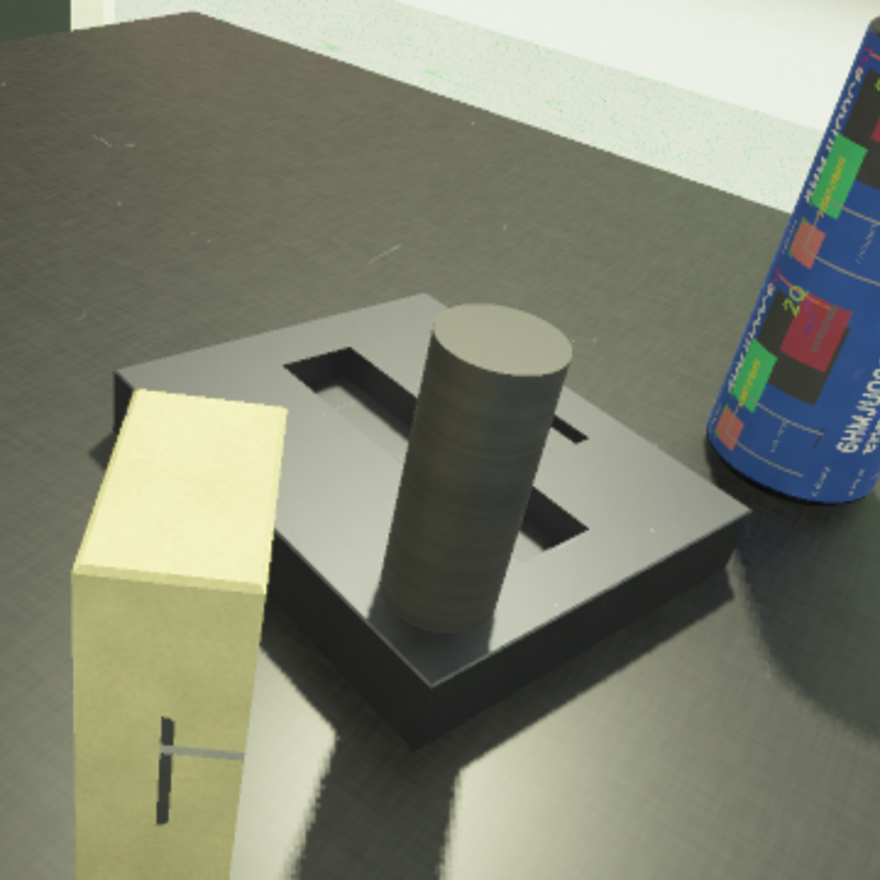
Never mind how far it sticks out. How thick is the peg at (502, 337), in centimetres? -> 3 cm.
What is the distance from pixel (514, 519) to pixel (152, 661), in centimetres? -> 10 cm.
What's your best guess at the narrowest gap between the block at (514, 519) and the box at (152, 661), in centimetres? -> 4 cm.
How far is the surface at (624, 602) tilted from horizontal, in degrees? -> 90 deg.
